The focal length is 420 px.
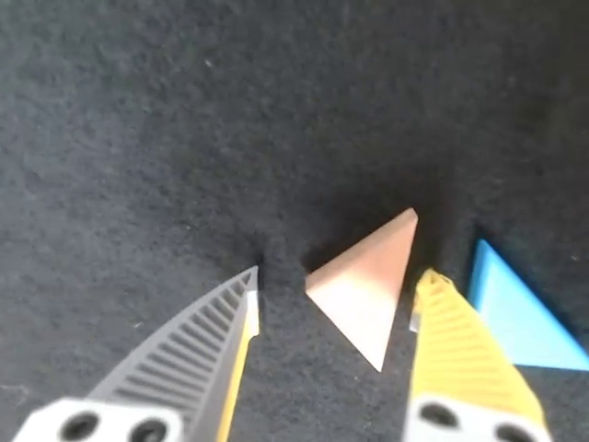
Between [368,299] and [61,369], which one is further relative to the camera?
[61,369]

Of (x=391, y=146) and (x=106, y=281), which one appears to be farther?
(x=106, y=281)

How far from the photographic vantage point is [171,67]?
0.317 feet

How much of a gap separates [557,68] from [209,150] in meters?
0.079

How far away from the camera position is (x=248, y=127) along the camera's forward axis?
100mm

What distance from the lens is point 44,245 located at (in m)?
0.120

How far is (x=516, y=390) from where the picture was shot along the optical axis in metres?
0.078

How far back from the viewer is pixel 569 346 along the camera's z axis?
0.116m

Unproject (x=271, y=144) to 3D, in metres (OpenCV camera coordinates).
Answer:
(-0.003, -0.017, 0.101)

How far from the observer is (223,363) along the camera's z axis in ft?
0.289

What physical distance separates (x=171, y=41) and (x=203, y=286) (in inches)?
2.52

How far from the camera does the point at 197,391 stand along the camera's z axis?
80 millimetres

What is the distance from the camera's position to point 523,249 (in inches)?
4.20

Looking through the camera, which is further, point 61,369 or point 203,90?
point 61,369

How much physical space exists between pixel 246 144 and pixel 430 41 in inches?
1.82

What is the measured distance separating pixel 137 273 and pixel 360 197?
0.216ft

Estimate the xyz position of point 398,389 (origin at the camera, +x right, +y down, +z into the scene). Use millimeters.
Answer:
(34, 53, 128)
